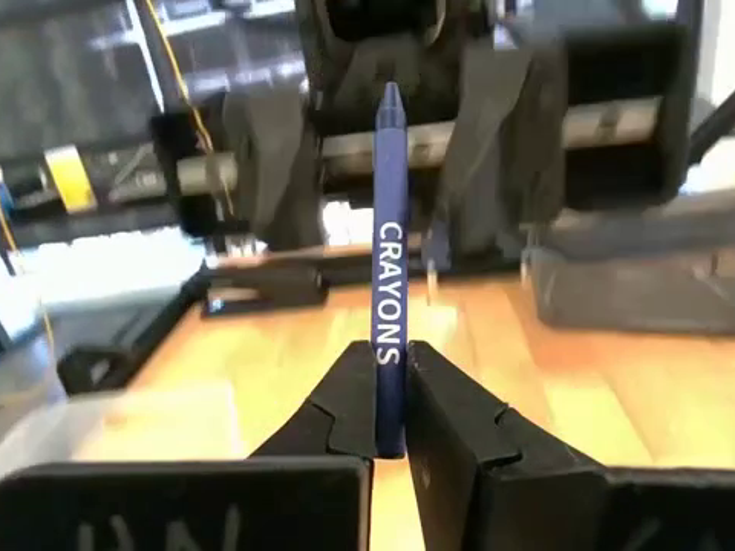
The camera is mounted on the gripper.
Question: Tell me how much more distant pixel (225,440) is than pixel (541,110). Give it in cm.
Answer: 16.2

